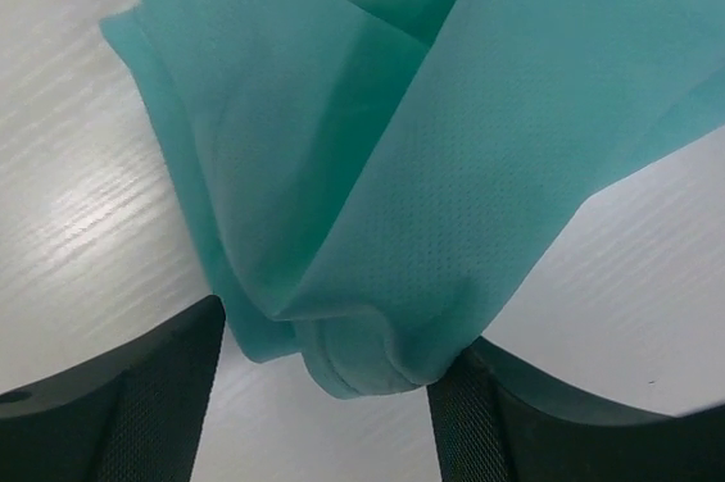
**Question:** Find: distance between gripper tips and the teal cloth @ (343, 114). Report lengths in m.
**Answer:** 0.05 meters

